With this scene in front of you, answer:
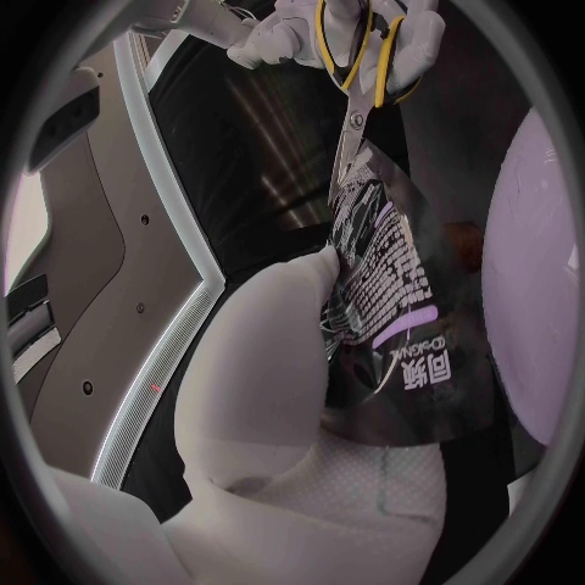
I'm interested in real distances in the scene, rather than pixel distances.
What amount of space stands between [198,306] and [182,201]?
0.75 m

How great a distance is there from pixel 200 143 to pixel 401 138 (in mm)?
1374

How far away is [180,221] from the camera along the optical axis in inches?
45.29

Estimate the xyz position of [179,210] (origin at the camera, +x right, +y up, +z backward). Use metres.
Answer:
(-0.961, 0.556, -1.131)

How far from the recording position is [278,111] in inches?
30.81

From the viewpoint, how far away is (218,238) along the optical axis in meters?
1.39

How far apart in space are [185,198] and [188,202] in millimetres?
42

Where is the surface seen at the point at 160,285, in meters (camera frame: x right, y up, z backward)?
(-1.031, 0.041, -1.027)

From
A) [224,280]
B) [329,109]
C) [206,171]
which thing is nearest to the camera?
[329,109]

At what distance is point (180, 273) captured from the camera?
3.903 ft

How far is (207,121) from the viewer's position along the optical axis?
2.739ft

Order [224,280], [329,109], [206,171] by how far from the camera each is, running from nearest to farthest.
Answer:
[329,109]
[206,171]
[224,280]

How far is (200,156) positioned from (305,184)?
2.735 ft

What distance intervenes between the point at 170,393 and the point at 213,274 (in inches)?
36.58

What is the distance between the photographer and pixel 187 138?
35.30 inches

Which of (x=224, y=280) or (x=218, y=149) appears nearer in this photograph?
(x=218, y=149)

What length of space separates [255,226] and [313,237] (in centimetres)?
47.0

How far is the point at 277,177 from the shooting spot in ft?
3.33

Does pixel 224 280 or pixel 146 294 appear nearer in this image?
pixel 146 294

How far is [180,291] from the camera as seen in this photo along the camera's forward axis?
118.7 centimetres

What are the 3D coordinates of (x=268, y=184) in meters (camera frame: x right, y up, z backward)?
(-0.175, 0.605, -1.054)

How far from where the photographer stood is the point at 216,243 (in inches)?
55.93

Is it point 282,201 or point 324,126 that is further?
point 282,201
